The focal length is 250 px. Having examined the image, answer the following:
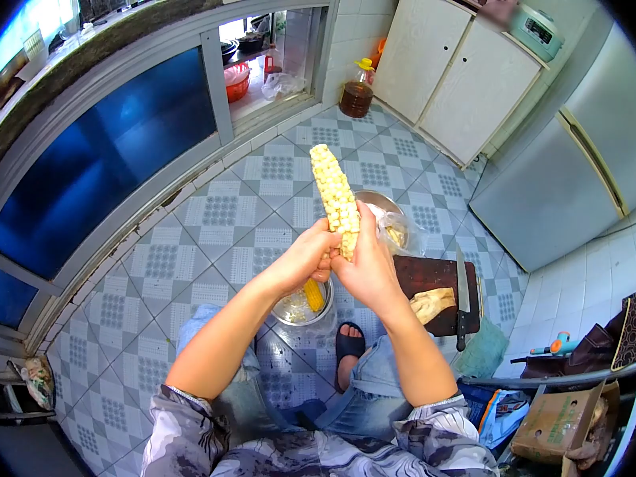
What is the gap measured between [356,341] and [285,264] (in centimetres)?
55.2

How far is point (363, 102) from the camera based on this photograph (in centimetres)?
115.6

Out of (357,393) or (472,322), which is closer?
(357,393)

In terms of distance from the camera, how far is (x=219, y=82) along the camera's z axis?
0.640m

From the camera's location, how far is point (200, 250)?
2.685 ft

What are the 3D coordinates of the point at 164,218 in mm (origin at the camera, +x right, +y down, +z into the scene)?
(-617, -85, 846)

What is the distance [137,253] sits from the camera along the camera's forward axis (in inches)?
30.03

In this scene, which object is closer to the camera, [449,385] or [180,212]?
[449,385]

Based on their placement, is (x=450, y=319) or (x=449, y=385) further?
(x=450, y=319)

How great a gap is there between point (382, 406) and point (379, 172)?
0.951 meters

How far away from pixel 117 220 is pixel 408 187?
3.988 feet

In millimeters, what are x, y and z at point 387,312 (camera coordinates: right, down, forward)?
(83, 87, 274)

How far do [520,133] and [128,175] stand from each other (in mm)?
1824

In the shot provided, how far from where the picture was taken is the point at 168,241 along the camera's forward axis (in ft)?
2.628

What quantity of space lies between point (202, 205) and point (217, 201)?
0.063 metres

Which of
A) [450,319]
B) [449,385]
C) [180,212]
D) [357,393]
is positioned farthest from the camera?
[180,212]

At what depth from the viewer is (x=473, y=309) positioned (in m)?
0.687

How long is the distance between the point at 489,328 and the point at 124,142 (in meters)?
1.524

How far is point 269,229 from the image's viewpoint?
2.950 ft

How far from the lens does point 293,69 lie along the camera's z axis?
3.634ft

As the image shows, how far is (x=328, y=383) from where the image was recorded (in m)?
0.696

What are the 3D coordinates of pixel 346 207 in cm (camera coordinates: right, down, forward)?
(3.8, -4.1, 32.4)

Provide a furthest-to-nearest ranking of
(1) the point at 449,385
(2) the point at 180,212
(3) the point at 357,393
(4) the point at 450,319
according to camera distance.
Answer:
(2) the point at 180,212 > (4) the point at 450,319 > (3) the point at 357,393 > (1) the point at 449,385
